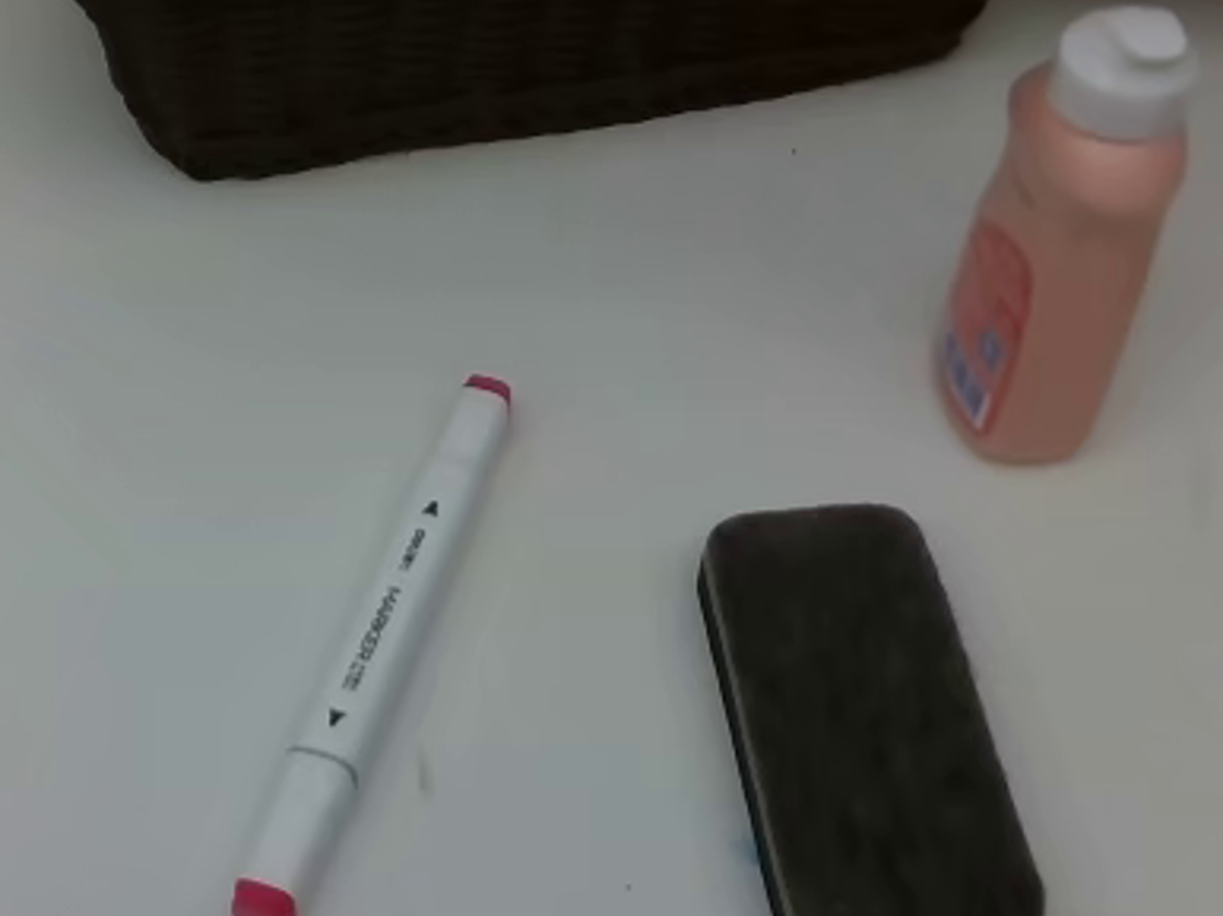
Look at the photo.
Query: If someone who confuses left with right were asked to point at the object on the right here, which would they point at, the flat black felt eraser or the pink plastic bottle near (1062, 251)?
Options: the flat black felt eraser | the pink plastic bottle
Result: the flat black felt eraser
Query: Placing a thin print of this photo face up on a lightbox and looking down, which side would the flat black felt eraser appear on: left or right?
Options: right | left
Result: right
Query: If this image were split down the middle into two tiles, which tile would lack the pink plastic bottle near (1062, 251), left or right?
Options: right | left
Result: left
